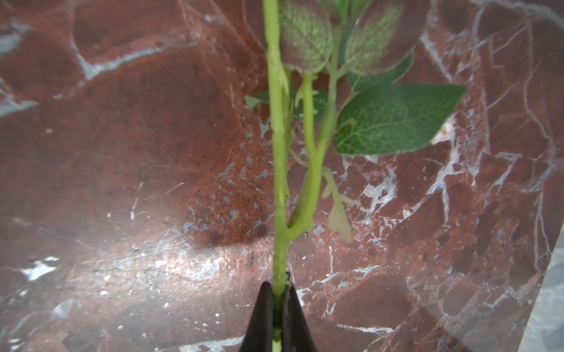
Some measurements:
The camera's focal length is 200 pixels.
What's the distance from my viewpoint to the spot at pixel (491,65) (centimetres)? No need to be exact. Write numbers in words.
Answer: Thirteen centimetres
The spot at pixel (157,289) is how far from the spot at pixel (422,292) (centimetres)? No need to be exact. Write numbers in words.
Answer: Twenty centimetres
Please give distance of the spot at pixel (193,313) from the spot at pixel (254,336). I need it in centimetres. No need to be exact. Write numbers in words.
Answer: Eight centimetres
